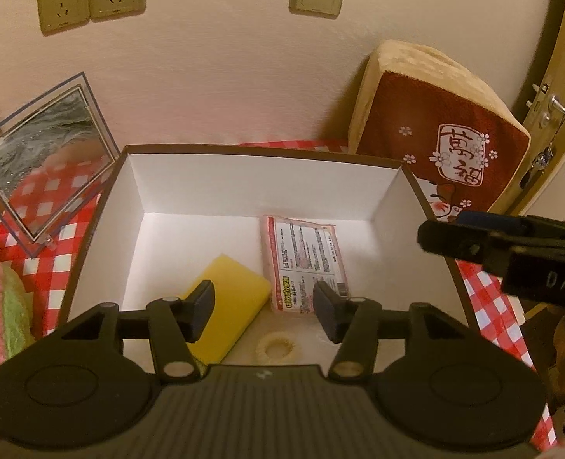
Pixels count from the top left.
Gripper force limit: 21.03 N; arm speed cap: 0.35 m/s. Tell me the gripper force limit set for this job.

21.03 N

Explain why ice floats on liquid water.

Ice is less dense than liquid water because water expands as it freezes.

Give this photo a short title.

Looking into an open white bin

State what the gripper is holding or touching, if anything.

Nothing, as far as can be seen

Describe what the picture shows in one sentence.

A black gripper is in front of an open white box with a brown rim that holds a yellow block, a printed packet and a small pale ring, with red-and-white checked cloth around it.

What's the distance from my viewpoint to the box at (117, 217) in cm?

27.5 cm

